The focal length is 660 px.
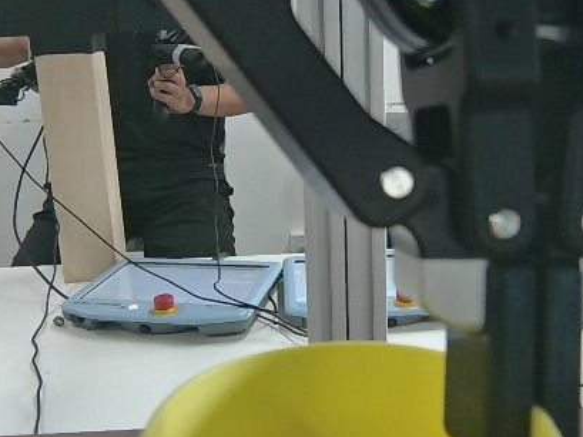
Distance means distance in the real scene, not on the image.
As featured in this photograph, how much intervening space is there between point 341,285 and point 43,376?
53.1cm

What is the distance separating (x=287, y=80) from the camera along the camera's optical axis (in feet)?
0.362

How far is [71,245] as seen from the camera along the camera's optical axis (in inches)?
45.50

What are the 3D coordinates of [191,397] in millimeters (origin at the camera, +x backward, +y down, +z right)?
(-138, 36, -20)

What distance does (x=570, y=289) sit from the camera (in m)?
0.121

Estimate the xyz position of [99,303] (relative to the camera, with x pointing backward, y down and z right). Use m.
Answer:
(-1.003, 0.127, -0.288)

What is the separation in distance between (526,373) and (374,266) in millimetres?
393

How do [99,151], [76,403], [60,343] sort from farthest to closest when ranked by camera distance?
[99,151] → [60,343] → [76,403]

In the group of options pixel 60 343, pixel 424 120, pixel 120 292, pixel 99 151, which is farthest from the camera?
pixel 99 151

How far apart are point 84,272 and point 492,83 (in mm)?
1139

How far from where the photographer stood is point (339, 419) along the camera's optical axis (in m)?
0.156

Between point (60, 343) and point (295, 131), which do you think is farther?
point (60, 343)

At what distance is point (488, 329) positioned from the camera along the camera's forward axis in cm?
11.9

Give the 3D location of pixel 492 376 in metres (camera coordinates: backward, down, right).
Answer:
(-0.113, 0.026, 0.033)

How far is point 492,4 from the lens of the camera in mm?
106

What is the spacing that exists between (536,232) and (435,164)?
2.2cm

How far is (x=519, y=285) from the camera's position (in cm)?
12.0

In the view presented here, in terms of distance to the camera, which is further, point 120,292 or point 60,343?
point 120,292

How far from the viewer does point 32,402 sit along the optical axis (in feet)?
2.670

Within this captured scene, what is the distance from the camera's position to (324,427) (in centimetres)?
15.6

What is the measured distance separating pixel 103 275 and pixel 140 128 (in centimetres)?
43.7

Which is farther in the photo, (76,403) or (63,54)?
(63,54)

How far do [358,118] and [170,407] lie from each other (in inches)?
2.66
